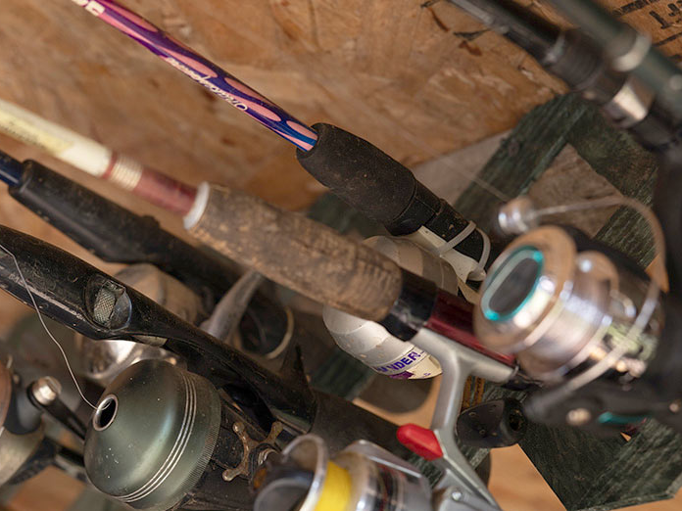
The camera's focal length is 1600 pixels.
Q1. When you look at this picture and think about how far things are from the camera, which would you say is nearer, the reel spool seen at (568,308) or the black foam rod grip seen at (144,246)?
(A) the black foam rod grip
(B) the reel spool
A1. (B) the reel spool

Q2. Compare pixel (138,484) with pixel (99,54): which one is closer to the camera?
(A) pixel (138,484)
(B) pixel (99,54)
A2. (A) pixel (138,484)

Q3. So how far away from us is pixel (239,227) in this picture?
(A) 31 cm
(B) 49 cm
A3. (B) 49 cm

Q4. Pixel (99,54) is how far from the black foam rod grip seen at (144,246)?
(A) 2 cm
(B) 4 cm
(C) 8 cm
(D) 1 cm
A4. (C) 8 cm

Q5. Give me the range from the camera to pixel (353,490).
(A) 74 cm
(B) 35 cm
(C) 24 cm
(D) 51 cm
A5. (D) 51 cm

